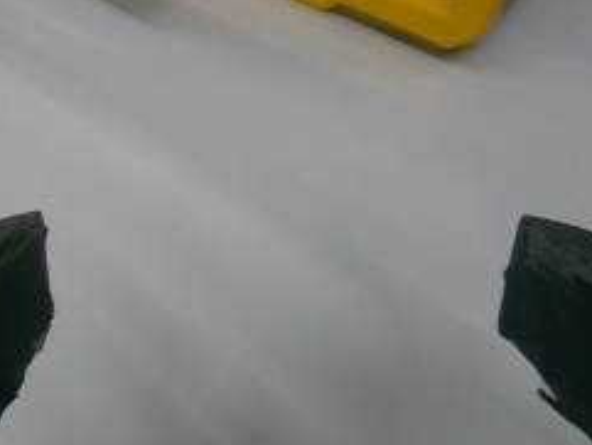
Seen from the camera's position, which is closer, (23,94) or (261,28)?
(23,94)

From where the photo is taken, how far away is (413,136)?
0.765ft

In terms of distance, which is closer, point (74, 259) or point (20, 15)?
point (74, 259)

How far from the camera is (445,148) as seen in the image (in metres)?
0.231

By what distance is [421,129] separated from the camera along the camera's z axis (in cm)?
23.6

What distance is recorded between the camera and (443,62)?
26.7cm

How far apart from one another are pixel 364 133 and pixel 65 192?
0.125 meters

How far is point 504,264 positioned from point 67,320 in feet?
0.494

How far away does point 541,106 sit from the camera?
253 millimetres

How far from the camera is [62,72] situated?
0.235 meters

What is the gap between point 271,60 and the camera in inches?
10.05

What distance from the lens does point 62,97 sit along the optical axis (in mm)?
225

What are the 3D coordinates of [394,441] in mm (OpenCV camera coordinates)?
(27, 62, 157)

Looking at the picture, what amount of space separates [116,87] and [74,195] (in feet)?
0.211

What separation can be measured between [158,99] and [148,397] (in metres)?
0.132

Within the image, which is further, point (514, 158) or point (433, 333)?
point (514, 158)

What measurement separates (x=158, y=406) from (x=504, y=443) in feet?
0.324

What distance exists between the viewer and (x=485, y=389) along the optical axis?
170mm

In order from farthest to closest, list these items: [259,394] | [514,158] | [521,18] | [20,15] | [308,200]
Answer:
[521,18] > [20,15] > [514,158] > [308,200] > [259,394]

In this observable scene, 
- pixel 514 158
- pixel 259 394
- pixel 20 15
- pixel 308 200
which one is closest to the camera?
pixel 259 394

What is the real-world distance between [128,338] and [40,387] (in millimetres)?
29

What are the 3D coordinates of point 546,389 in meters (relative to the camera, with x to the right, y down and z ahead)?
(0.072, 0.049, 0.169)

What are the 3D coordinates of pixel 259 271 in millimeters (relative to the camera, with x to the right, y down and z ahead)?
(-13, 17, 184)
